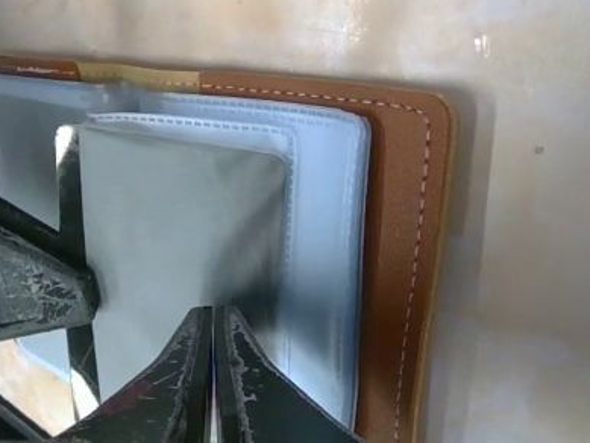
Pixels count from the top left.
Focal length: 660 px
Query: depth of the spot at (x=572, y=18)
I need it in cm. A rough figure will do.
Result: 10 centimeters
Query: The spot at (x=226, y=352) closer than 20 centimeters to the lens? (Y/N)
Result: Y
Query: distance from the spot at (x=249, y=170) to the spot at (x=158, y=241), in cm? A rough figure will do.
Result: 3 centimeters
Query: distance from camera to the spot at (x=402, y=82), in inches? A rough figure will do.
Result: 5 inches
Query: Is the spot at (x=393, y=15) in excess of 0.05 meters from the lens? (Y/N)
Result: Y
